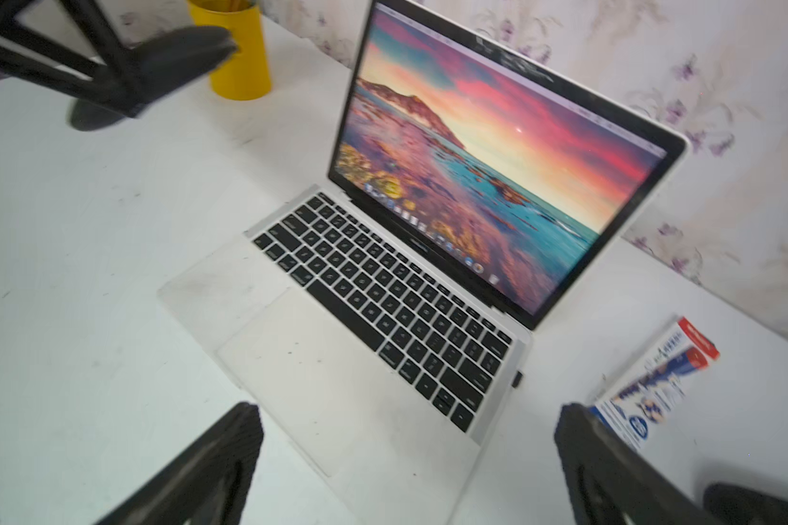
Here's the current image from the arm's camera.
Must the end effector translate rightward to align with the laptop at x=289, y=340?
No.
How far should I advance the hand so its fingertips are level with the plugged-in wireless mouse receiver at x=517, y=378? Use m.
0.157 m.
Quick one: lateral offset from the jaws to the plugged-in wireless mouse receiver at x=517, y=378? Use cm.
10.8 cm to the right.
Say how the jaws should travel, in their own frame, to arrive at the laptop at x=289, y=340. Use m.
0.105 m to the left; 0.120 m down; 0.158 m forward.
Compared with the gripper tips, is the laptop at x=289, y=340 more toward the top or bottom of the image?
Top.
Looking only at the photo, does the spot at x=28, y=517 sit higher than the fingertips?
No.
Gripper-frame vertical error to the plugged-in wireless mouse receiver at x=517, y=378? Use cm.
16.3 cm down.
